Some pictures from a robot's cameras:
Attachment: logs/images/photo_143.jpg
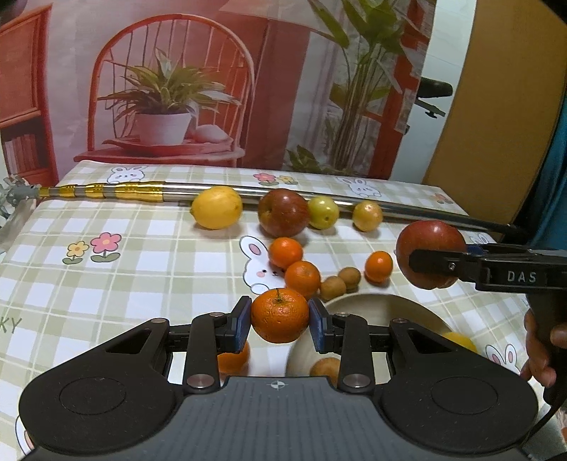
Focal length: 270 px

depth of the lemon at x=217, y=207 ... 30.3cm
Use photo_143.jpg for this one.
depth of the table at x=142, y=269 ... 25.6cm
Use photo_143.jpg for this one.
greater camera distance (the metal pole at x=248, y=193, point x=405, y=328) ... The metal pole at x=248, y=193
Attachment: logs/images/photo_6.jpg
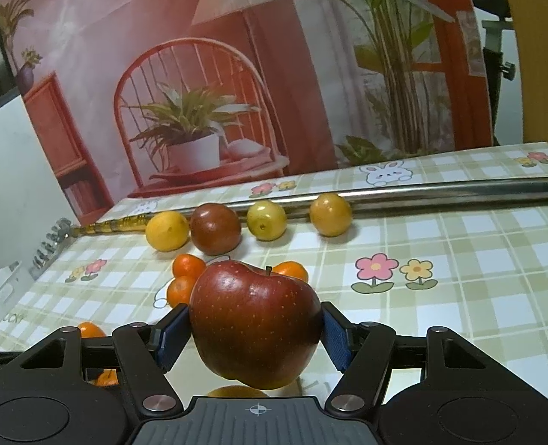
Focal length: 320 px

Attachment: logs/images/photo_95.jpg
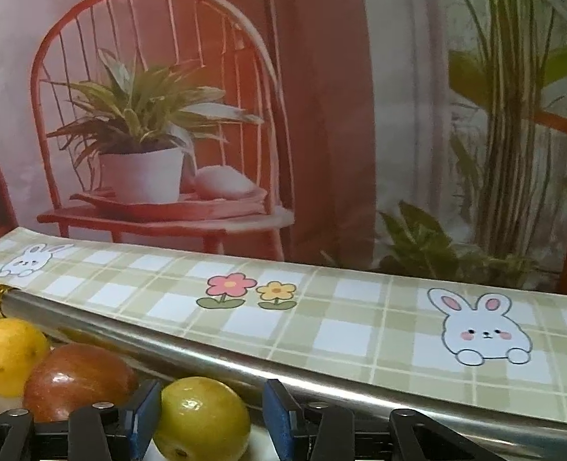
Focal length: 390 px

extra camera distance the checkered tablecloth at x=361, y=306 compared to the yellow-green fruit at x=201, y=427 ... 13.7cm
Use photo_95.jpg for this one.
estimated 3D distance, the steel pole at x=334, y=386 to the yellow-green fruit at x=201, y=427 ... 6.8cm
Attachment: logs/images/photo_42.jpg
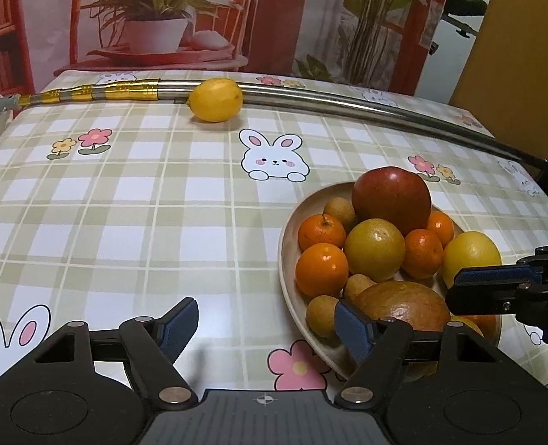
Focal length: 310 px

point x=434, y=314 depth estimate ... 13.4cm
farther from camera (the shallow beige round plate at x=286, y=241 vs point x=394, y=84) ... Point x=394, y=84
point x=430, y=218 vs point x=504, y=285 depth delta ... 9.3cm
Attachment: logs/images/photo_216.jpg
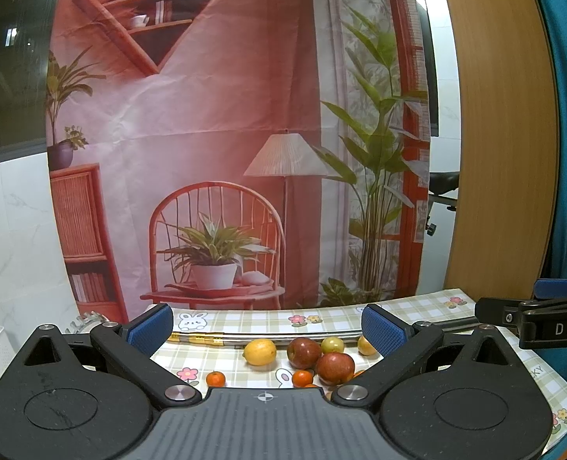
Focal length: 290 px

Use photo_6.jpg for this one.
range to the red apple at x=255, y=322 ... 11.1cm
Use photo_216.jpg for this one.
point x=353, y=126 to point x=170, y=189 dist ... 56.3cm
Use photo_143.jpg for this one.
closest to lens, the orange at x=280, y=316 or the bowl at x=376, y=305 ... The orange
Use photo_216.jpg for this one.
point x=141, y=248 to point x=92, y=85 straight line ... 53.7cm
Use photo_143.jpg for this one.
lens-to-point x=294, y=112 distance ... 63.8cm
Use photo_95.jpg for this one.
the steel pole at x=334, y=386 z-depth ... 17.9cm
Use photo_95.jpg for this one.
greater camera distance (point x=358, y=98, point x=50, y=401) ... Point x=358, y=98
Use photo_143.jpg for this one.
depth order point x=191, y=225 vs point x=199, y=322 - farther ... Point x=191, y=225
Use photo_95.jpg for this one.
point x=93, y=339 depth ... 22.9cm
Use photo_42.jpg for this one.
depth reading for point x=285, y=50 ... 66.7cm
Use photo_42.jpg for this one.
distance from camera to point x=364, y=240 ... 20.1cm
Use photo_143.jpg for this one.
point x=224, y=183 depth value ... 43.8cm
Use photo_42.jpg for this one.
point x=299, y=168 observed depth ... 31.8cm
